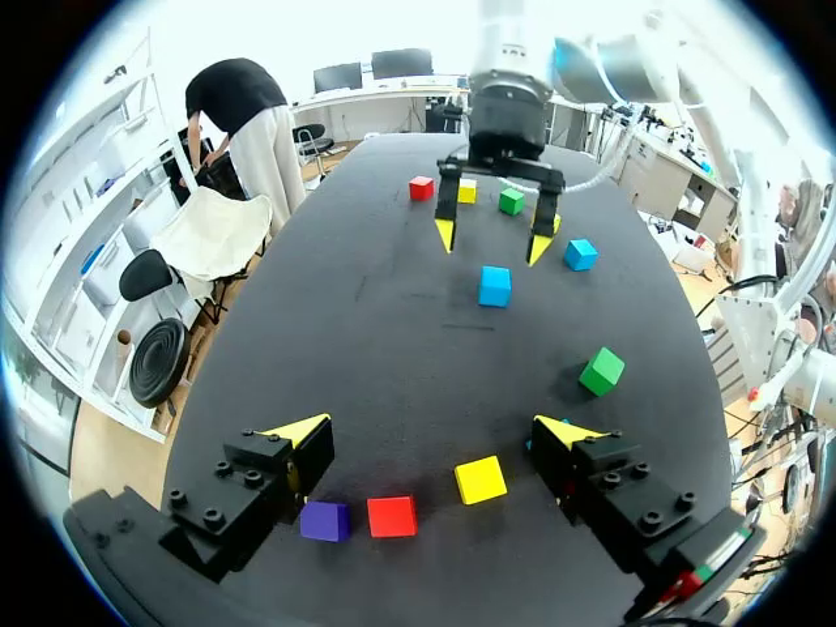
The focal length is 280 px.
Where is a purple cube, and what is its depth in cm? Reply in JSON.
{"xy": [323, 519], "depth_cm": 14.7}
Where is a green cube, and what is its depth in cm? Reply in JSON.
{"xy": [602, 372], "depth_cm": 21.1}
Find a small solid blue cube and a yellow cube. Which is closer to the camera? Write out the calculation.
Small solid blue cube: pixel (494, 286), depth ≈ 27.3 cm
Yellow cube: pixel (480, 480), depth ≈ 16.8 cm
Depths: 16.8 < 27.3
Closer to the camera: yellow cube
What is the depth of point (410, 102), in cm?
229.7
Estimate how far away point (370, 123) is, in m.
2.55
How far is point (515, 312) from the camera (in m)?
0.29
